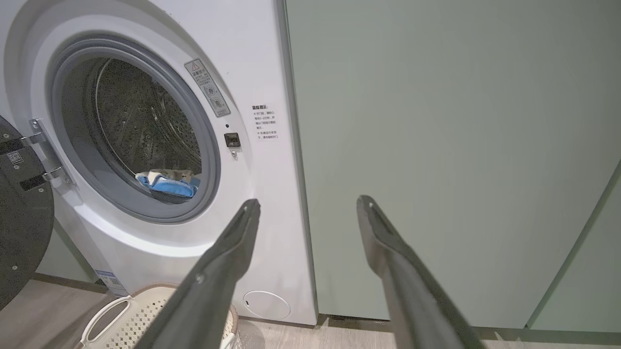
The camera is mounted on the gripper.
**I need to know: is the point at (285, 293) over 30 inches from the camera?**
nope

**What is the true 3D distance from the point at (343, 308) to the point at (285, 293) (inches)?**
I'd say 4.9 inches.

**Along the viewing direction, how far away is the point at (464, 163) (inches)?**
The point at (464, 163) sits about 12.1 inches away.

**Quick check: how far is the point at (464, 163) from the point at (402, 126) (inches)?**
I'd say 3.9 inches.

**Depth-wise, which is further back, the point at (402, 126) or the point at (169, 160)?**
the point at (169, 160)

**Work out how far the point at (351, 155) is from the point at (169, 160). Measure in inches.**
Around 16.2 inches, point to point.

